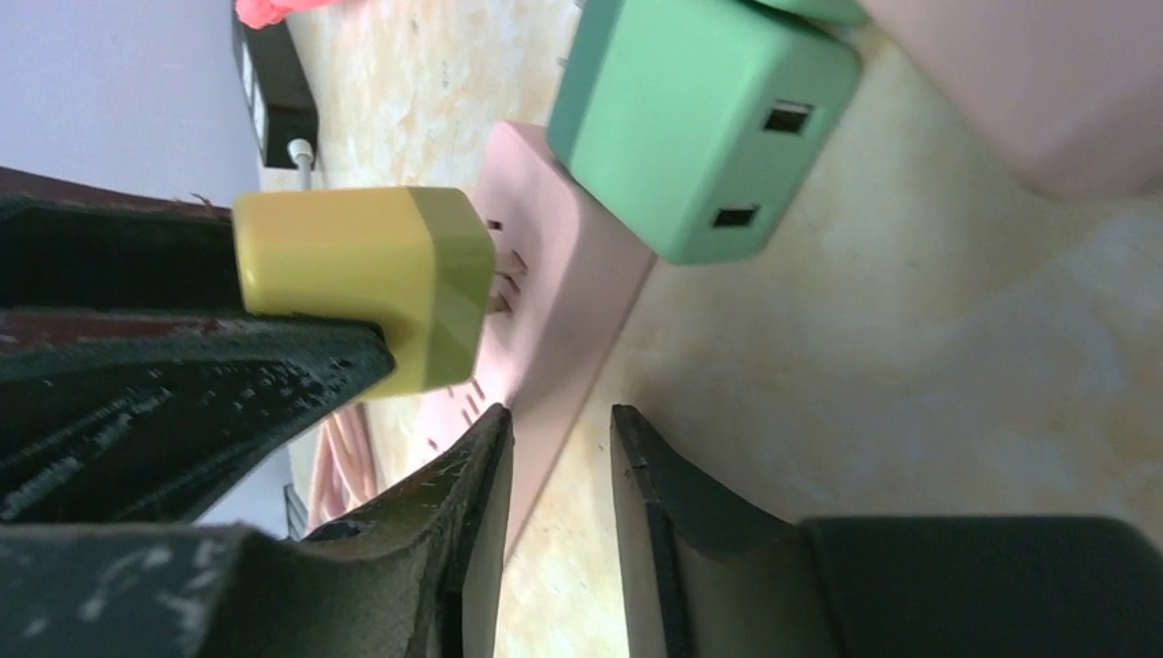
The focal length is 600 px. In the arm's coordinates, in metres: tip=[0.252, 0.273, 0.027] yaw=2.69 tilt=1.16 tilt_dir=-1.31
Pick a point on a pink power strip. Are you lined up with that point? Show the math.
Pink power strip: pixel (546, 342)
Going straight down, the gripper lands at: (566, 414)
Gap right in the image ≈ 0.007 m (measured parallel to the ground, though from here the point appears left of the landing spot)
Gap up in the image ≈ 0.020 m
Image right, in the arm's axes = (cos(yaw), sin(yaw)) = (cos(2.69), sin(2.69)) = (-0.900, 0.436)
Image up, in the arm's axes = (-sin(yaw), cos(yaw)) = (-0.436, -0.900)
Move = gap right * image right + gap up * image up = 0.007 * (-0.900, 0.436) + 0.020 * (-0.436, -0.900) = (-0.015, -0.015) m
New position = tip + move = (0.252, 0.273) + (-0.015, -0.015) = (0.237, 0.258) m
Distance to move = sqrt((-0.015)^2 + (-0.015)^2) = 0.021 m
Lined up (within 0.02 m)? 0.021 >= 0.02, so no
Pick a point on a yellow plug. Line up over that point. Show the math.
Yellow plug: pixel (377, 254)
Going straight down, the gripper lands at: (566, 414)
Gap right in the image ≈ 0.017 m (measured parallel to the ground, though from here the point appears left of the landing spot)
Gap up in the image ≈ 0.038 m
Image right, in the arm's axes = (cos(yaw), sin(yaw)) = (cos(2.69), sin(2.69)) = (-0.900, 0.436)
Image up, in the arm's axes = (-sin(yaw), cos(yaw)) = (-0.436, -0.900)
Move = gap right * image right + gap up * image up = 0.017 * (-0.900, 0.436) + 0.038 * (-0.436, -0.900) = (-0.032, -0.027) m
New position = tip + move = (0.252, 0.273) + (-0.032, -0.027) = (0.220, 0.246) m
Distance to move = sqrt((-0.032)^2 + (-0.027)^2) = 0.042 m
Lined up to begin with (within 0.02 m)? 0.042 >= 0.02, so no
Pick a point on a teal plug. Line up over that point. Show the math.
Teal plug: pixel (708, 85)
Going straight down, the gripper lands at: (566, 414)
Gap right in the image ≈ 0.058 m
Gap up in the image ≈ 0.064 m
Image right, in the arm's axes = (cos(yaw), sin(yaw)) = (cos(2.69), sin(2.69)) = (-0.900, 0.436)
Image up, in the arm's axes = (-sin(yaw), cos(yaw)) = (-0.436, -0.900)
Move = gap right * image right + gap up * image up = 0.058 * (-0.900, 0.436) + 0.064 * (-0.436, -0.900) = (-0.080, -0.032) m
New position = tip + move = (0.252, 0.273) + (-0.080, -0.032) = (0.172, 0.241) m
Distance to move = sqrt((-0.080)^2 + (-0.032)^2) = 0.086 m
Lined up to begin with (within 0.02 m)? 0.086 >= 0.02, so no
